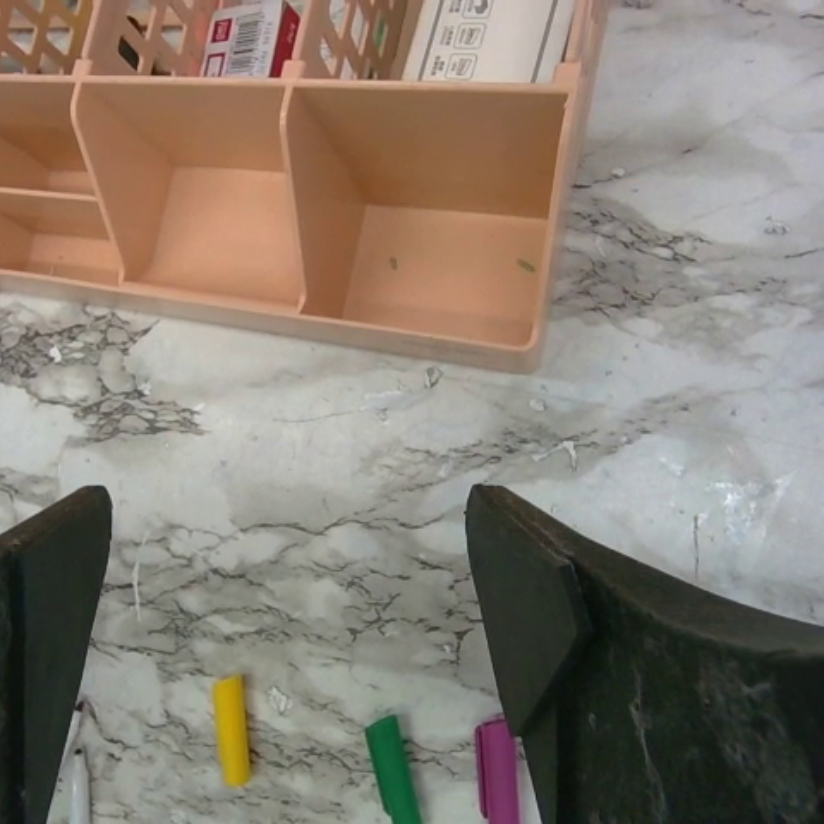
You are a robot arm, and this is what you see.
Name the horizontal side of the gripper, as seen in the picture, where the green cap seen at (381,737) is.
right
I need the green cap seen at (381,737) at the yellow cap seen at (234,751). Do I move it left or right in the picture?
left
